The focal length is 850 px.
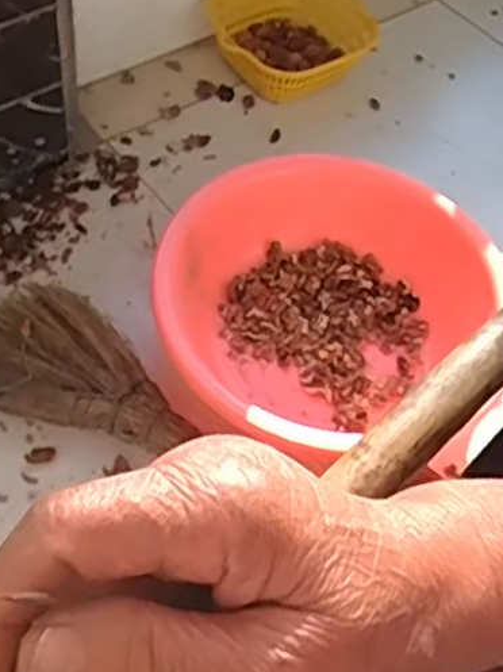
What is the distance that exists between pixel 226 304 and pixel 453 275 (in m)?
0.243

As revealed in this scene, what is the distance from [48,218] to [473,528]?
79.8 cm

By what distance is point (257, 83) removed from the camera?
109.8 cm

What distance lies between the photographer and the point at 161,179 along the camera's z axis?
1.012m

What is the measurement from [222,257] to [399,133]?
0.379m

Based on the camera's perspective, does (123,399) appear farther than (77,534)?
Yes

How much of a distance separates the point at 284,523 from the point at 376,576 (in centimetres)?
2.8

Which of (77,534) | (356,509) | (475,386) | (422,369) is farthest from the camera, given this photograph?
(422,369)

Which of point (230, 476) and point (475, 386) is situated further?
point (475, 386)

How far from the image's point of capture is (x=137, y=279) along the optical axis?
921mm

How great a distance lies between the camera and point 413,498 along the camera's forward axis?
258mm

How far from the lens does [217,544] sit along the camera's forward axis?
0.197 m

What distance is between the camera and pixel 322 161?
36.88 inches

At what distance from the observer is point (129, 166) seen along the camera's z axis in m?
1.010

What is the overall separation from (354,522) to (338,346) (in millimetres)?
678

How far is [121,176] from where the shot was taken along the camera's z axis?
1003 mm

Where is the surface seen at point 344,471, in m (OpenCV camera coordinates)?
(0.034, 0.049, 0.325)

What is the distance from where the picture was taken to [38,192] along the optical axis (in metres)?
0.979

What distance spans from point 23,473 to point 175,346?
185 mm

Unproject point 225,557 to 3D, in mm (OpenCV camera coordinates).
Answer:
(-6, 49, 199)

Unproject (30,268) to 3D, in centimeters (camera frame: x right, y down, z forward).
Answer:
(-24.1, -7.4, 92.0)

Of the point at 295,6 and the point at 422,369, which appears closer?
the point at 422,369

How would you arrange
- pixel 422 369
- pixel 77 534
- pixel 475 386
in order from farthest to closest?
pixel 422 369, pixel 475 386, pixel 77 534
